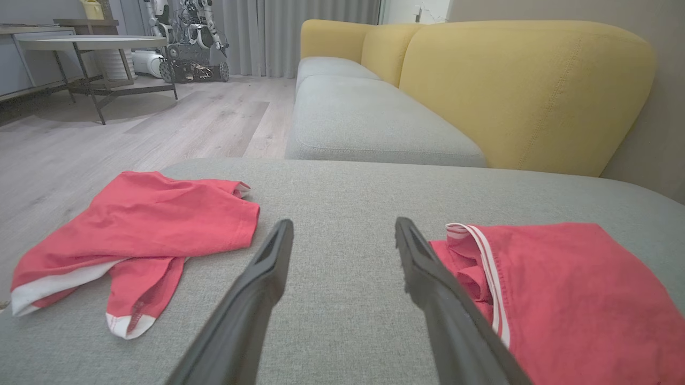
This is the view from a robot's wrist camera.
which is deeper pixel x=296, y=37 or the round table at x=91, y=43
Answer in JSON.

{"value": "pixel x=296, y=37"}

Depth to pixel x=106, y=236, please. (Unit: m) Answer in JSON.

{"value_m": 0.24}

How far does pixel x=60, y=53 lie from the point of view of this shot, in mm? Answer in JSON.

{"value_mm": 1832}

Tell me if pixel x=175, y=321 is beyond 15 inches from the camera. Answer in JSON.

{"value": false}

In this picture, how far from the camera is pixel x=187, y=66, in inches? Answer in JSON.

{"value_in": 105}

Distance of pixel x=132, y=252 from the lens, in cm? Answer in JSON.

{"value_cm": 24}

